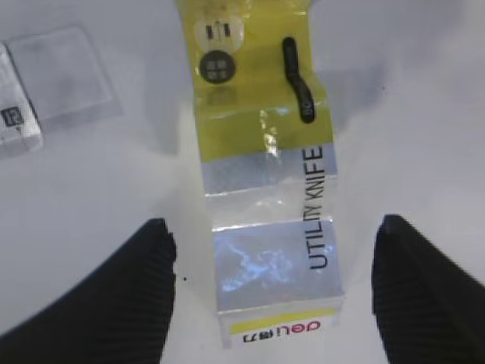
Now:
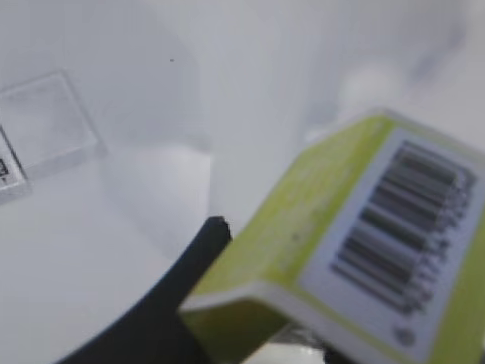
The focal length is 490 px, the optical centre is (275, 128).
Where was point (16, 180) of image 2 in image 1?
[30, 131]
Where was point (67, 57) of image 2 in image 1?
[90, 8]
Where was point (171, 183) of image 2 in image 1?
[186, 148]
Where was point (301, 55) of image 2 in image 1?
[331, 26]
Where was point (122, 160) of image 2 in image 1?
[138, 121]
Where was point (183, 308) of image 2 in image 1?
on the gripper
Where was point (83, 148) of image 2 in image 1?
[99, 105]
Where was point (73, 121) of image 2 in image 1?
[91, 76]
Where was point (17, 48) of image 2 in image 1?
out of view
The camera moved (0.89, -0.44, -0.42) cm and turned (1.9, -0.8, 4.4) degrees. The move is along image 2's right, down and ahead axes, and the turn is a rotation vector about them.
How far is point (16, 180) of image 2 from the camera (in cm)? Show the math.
Match in image 1: (30, 131)
Lens distortion: small
With the camera's turn undone = (30, 131) rotated by (-1.9, 0.8, -4.4) degrees = (40, 166)
Parallax in x = 40 - 16 = 24 px
Pixels from centre = 40 - 275 = -235 px
Depth = (focal length * move right - pixels from centre * move ahead) / parallax = (490 * 0.89 - (-235) * (-0.42)) / 24 = (436.1 - 98.7) / 24 = 337.4 / 24 = 14.1 cm
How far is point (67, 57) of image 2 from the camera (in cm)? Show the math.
Match in image 1: (90, 8)
Lens distortion: small
With the camera's turn undone = (90, 8) rotated by (-1.9, 0.8, -4.4) degrees = (91, 40)
Parallax in x = 91 - 67 = 24 px
Pixels from centre = 91 - 275 = -184 px
Depth = (focal length * move right - pixels from centre * move ahead) / parallax = (490 * 0.89 - (-184) * (-0.42)) / 24 = (436.1 - 77.28) / 24 = 358.82 / 24 = 15.0 cm
